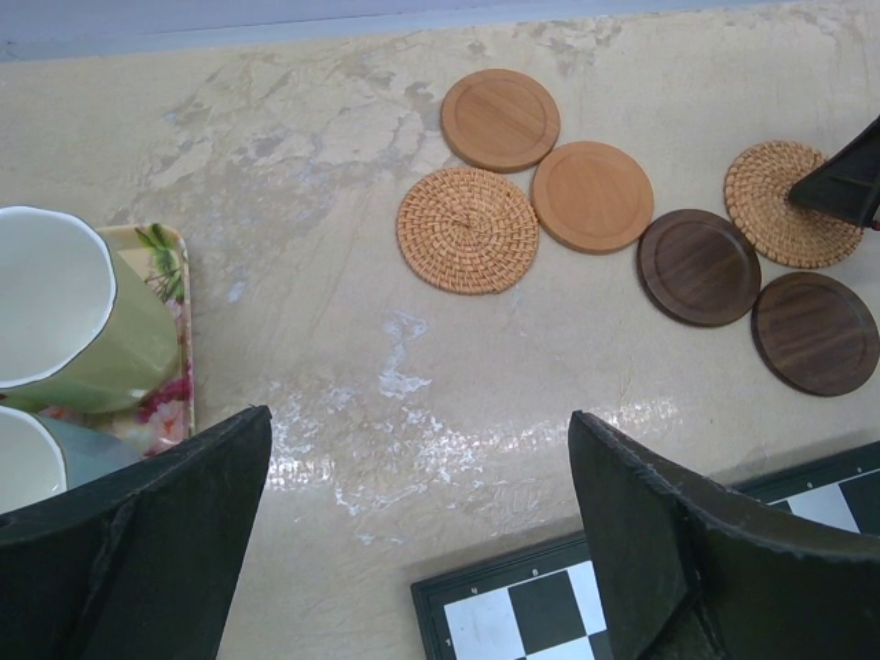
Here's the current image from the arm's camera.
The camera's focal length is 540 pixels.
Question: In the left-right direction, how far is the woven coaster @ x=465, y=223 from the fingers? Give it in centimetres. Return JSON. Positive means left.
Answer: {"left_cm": -2.1}

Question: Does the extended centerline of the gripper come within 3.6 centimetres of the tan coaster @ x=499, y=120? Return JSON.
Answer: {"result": false}

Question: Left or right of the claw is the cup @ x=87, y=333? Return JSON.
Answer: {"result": "left"}

